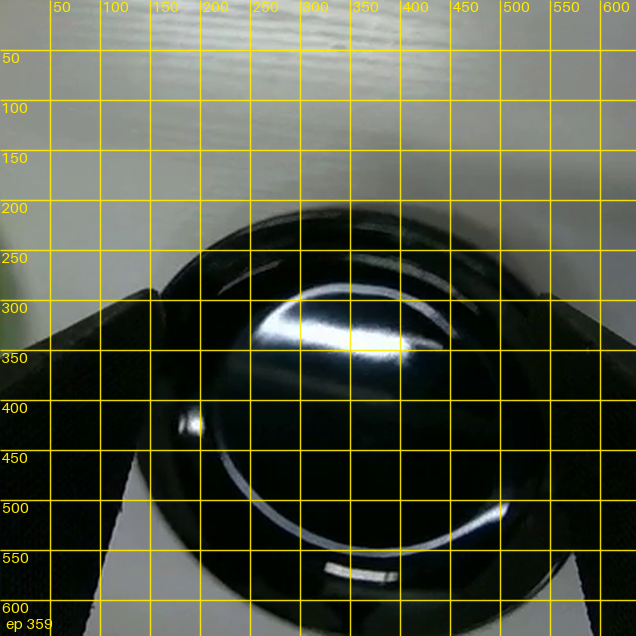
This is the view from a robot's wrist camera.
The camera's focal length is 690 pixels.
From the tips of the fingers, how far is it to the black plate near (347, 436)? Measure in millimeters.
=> Approximately 87 millimeters
